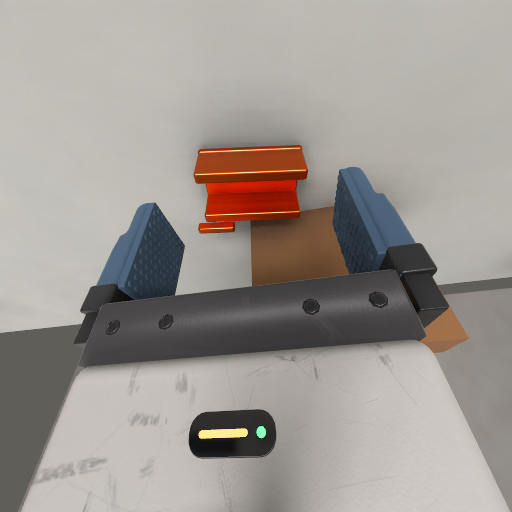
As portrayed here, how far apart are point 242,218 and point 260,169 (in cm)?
4.1

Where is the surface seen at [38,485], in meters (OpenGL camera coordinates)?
(-0.047, -0.050, -0.049)

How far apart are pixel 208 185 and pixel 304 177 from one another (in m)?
0.075

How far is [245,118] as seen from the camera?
0.464 ft

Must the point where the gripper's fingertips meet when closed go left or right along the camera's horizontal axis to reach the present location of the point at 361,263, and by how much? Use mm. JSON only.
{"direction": "right", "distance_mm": 47}

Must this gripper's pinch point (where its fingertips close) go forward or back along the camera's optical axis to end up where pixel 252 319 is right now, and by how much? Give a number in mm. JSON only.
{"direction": "back", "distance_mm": 66}

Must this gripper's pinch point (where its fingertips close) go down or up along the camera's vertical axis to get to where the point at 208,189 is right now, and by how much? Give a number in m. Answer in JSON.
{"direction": "up", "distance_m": 0.028}

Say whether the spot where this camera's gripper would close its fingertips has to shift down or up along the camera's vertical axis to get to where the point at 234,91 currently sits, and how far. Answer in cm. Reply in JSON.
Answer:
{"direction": "up", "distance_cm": 7.0}

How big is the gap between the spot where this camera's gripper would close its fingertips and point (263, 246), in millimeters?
62

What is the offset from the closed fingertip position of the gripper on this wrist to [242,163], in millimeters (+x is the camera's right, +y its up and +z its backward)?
(-5, 35, -15)

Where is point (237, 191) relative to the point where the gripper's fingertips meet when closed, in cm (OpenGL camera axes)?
(-1.1, 2.7, -5.0)

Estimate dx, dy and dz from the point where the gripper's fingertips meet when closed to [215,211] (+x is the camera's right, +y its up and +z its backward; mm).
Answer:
(-27, 9, -38)

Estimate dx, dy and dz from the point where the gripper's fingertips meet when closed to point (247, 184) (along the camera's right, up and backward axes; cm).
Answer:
(-0.3, 3.1, -4.5)

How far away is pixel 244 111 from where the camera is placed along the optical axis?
13.8 cm

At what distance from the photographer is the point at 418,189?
189 mm

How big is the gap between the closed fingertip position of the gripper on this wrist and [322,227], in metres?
0.084

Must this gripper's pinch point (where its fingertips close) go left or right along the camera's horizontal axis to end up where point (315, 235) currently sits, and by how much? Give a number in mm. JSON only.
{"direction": "right", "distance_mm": 52}

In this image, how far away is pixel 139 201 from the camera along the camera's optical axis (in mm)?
190

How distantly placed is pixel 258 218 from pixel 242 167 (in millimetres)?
41

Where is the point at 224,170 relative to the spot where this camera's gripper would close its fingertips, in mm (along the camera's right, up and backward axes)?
(-16, 29, -10)
